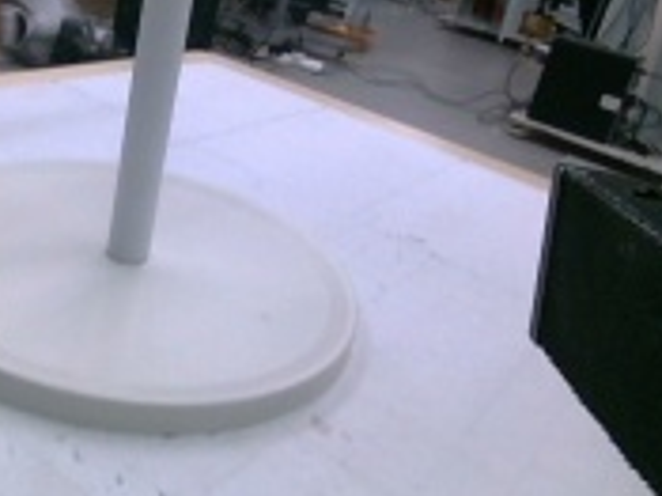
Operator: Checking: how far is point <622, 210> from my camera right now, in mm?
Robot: 98
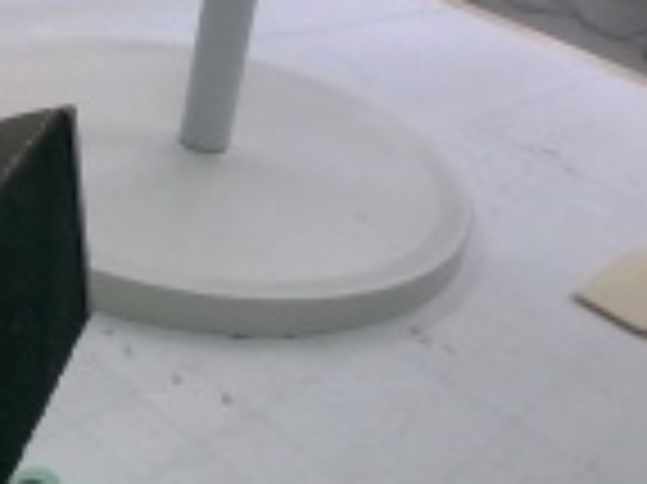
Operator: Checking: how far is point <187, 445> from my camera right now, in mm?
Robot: 246
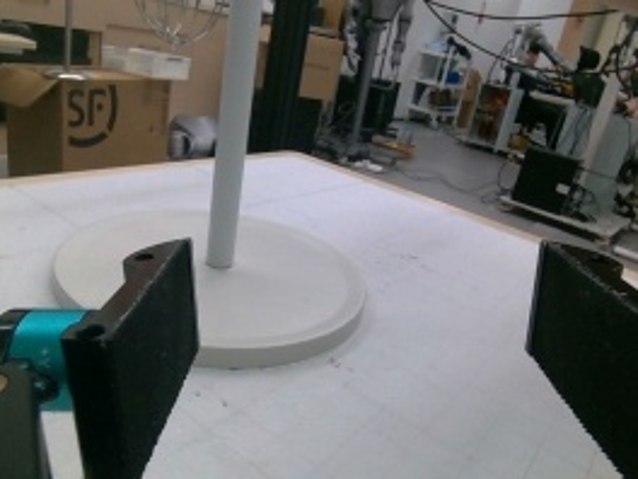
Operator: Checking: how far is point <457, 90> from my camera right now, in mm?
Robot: 4926
